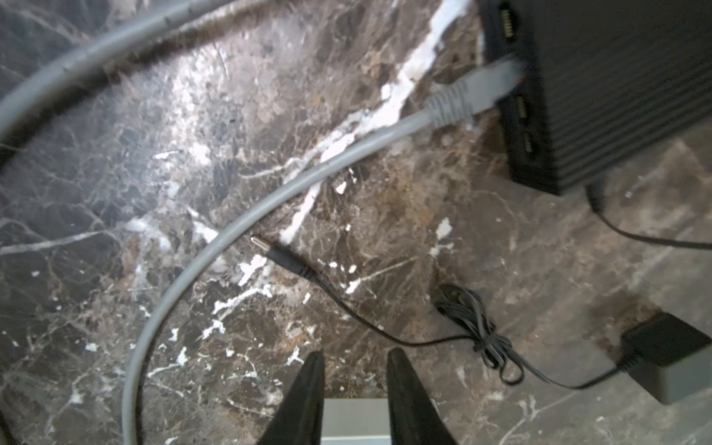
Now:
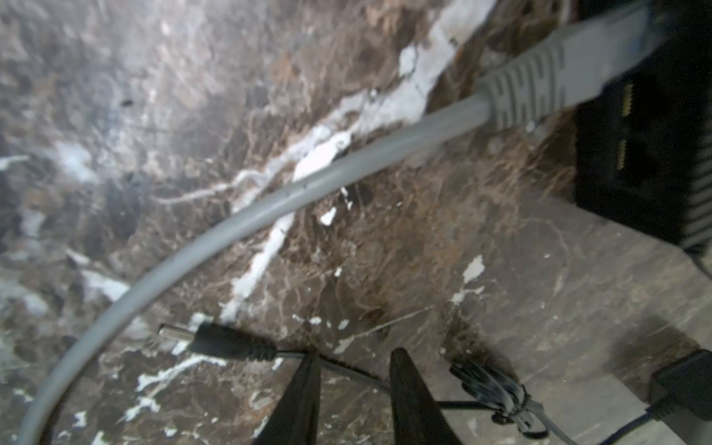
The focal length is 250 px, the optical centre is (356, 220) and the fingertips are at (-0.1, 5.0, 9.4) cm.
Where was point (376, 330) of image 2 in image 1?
[376, 275]
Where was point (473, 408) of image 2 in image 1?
[456, 340]
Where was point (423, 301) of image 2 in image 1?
[409, 253]
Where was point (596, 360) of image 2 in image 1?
[562, 317]
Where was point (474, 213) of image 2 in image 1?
[438, 186]
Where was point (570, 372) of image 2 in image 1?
[540, 328]
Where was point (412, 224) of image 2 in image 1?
[396, 193]
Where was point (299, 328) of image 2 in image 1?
[322, 269]
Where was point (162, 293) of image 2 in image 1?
[239, 237]
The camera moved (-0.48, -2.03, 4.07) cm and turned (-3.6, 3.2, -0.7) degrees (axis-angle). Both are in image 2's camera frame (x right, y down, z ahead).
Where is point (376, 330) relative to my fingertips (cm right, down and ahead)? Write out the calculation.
In image 1: (376, 275)
Lens distortion: small
Without the rotation = (376, 275) rotated by (3.6, -3.2, 0.7) degrees = (361, 259)
Shift in y = 259 - 330 = -71 px
Pixels from centre = 259 - 220 = 39 px
Depth = (focal length * move down - pixels from centre * move ahead) / shift = (250 * (-2.03) - 39 * 4.07) / (-71) = (-507.5 - 158.73) / (-71) = -666.23 / (-71) = 9.4 cm
Right of the camera: about 0.8 cm
Down from the camera: about 3.9 cm
Offset = (right, down, depth) - fingertips = (0.8, 3.9, 9.4) - (-0.1, 5.0, 9.4) = (0.9, -1.1, 0.0) cm
Between the fingers? maybe
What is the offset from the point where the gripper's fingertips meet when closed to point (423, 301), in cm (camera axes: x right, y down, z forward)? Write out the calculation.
In image 1: (409, 253)
Lens distortion: small
Without the rotation = (409, 253) rotated by (3.6, -3.2, 0.7) degrees = (394, 237)
Shift in y = 237 - 301 = -64 px
Pixels from centre = 237 - 220 = 17 px
Depth = (focal length * move down - pixels from centre * move ahead) / shift = (250 * (-2.03) - 17 * 4.07) / (-64) = (-507.5 - 69.19) / (-64) = -576.69 / (-64) = 9.0 cm
Right of the camera: about 2.4 cm
Down from the camera: about 2.7 cm
Offset = (right, down, depth) - fingertips = (2.4, 2.7, 9.0) - (-0.1, 5.0, 9.4) = (2.5, -2.3, -0.4) cm
Between the fingers? no
